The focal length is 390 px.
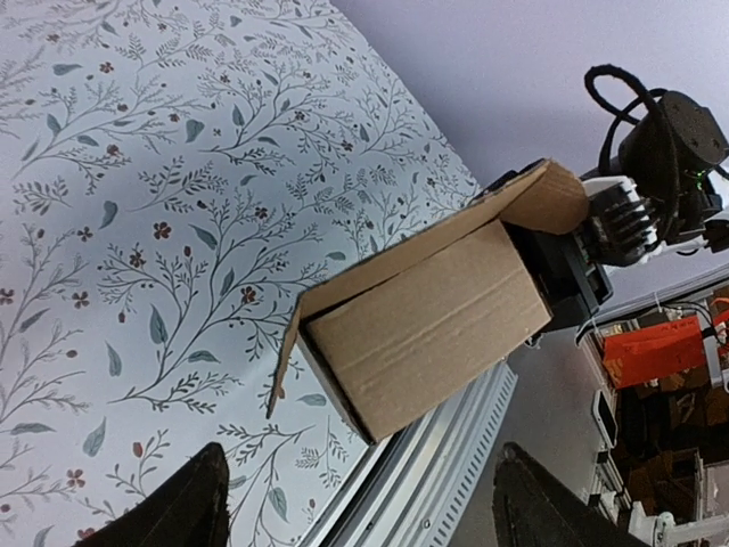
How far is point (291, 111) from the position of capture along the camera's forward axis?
456 mm

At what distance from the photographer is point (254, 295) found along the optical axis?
341mm

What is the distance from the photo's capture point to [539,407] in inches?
22.66

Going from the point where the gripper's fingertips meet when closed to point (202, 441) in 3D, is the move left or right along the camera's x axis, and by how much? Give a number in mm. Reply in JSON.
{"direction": "left", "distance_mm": 124}

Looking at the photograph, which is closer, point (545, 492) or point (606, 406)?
point (545, 492)

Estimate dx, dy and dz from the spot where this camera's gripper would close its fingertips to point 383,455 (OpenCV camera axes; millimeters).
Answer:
(22, 138, 272)

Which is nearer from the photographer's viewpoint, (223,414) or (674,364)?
(223,414)

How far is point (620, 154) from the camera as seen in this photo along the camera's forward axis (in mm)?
217

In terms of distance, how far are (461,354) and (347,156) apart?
0.381m

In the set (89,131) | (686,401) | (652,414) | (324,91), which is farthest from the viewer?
(686,401)

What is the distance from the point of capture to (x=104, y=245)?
267mm

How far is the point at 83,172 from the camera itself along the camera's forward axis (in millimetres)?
271

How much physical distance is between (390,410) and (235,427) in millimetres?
190

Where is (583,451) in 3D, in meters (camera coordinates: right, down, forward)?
(0.452, 0.373, 0.640)

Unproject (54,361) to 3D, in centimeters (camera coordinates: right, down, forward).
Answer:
(-22.1, 6.8, 21.4)

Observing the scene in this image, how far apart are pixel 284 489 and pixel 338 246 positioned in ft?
0.836

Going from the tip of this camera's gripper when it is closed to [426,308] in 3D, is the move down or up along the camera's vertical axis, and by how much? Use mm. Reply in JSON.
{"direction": "up", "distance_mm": 36}

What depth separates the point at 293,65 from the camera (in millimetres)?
493

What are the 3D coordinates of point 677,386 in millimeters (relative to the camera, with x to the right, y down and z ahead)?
(3072, 1154, 2790)

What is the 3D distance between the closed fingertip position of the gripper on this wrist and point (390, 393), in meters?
0.062

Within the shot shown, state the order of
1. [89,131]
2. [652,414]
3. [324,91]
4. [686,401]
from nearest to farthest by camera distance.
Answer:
[89,131]
[324,91]
[652,414]
[686,401]

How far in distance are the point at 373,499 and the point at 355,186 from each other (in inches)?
14.18

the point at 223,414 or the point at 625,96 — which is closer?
the point at 223,414

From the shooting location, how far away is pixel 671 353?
728mm

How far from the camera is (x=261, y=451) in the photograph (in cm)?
29.1

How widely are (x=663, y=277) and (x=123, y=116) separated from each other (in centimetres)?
93.4

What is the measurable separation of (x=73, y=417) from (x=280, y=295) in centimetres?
21.3
